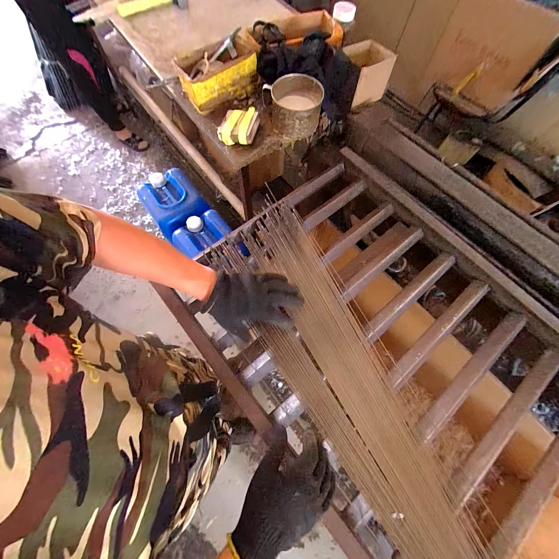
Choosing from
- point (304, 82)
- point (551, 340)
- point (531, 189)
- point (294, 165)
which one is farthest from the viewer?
point (531, 189)

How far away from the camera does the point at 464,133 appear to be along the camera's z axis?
1.426m

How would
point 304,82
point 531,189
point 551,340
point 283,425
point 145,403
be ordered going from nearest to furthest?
point 145,403 → point 283,425 → point 551,340 → point 304,82 → point 531,189

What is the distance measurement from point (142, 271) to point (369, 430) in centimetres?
48.6

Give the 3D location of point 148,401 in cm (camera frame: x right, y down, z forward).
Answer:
(-15.8, 14.7, 28.8)

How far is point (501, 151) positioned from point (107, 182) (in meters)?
2.443

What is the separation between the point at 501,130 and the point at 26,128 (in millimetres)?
3067

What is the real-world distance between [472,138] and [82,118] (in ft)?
8.321

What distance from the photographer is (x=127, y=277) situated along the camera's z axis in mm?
1314

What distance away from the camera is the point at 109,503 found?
20.4 centimetres

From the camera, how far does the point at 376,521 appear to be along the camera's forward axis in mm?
404

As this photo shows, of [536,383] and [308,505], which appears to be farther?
[536,383]

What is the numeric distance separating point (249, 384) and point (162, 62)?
96.5cm

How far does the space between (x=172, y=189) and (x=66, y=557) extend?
3.835ft

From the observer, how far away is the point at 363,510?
0.406 metres

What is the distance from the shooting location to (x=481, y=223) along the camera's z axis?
57.5cm

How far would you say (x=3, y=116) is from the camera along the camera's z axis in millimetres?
1612

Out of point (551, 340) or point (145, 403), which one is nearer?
point (145, 403)

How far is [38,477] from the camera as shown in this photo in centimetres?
16.2

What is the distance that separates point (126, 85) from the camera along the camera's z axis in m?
1.524

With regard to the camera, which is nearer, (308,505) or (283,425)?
(308,505)

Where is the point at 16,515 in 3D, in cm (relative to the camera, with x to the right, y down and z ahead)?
(-16.4, 14.7, 14.8)

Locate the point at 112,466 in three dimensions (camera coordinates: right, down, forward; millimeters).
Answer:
(-150, 168, 213)
